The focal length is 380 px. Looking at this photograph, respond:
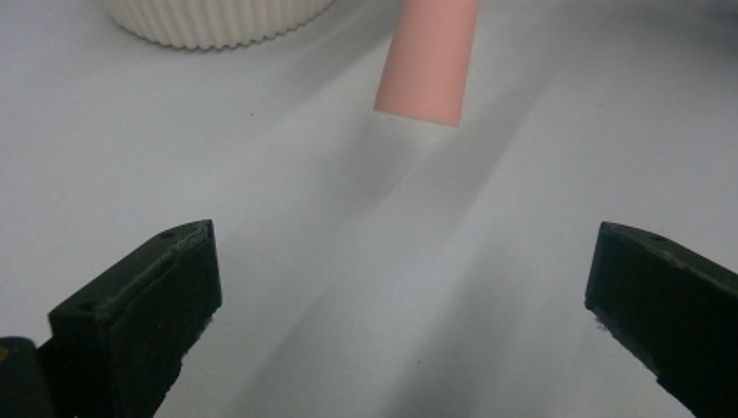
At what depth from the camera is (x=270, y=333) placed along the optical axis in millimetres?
126

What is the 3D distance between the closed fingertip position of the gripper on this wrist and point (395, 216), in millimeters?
43

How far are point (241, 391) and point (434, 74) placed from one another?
0.371ft

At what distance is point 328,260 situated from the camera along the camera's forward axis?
14.3cm

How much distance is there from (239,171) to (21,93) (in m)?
0.117

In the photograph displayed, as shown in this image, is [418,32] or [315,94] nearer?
[418,32]

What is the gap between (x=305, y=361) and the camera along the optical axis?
122mm

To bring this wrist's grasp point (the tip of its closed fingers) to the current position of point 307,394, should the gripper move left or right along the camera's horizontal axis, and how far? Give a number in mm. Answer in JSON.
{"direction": "left", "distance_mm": 29}

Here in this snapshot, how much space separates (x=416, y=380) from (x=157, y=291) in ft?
0.285

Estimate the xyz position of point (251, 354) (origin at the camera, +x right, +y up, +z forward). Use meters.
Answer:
(-0.038, -0.047, 0.122)

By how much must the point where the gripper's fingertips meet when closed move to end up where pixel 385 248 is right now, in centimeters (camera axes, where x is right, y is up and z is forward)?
(-0.3, -0.8, 3.4)

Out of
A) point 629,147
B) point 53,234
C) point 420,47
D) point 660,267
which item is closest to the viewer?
point 660,267

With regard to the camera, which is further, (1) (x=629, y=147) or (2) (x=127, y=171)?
(1) (x=629, y=147)

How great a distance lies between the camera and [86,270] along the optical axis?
5.24 inches

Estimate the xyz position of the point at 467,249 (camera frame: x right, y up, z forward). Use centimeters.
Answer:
(3.9, -1.6, 15.0)

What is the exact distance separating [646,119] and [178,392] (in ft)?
0.824

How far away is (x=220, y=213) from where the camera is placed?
150mm

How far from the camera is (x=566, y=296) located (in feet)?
0.466

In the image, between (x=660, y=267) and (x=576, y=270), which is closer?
(x=660, y=267)

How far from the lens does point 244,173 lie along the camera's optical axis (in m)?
0.162

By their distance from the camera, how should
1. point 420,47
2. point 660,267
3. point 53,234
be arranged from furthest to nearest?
point 53,234
point 420,47
point 660,267

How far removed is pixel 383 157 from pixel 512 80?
0.098 meters

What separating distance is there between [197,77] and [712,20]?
1.160ft

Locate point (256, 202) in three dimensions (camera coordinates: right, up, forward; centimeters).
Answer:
(-4.6, 0.3, 15.4)

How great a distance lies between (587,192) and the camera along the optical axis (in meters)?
0.172

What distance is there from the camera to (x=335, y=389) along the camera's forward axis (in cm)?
11.8

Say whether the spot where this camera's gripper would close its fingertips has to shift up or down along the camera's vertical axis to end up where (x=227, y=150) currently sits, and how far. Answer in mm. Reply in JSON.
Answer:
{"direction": "up", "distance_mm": 34}
